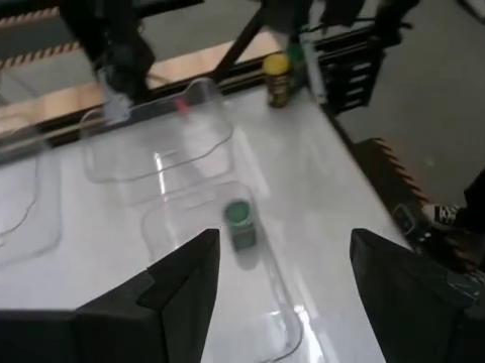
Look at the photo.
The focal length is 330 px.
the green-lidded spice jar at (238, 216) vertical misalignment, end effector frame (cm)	down by 15
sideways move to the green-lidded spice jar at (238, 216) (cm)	left by 4
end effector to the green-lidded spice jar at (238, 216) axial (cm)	33
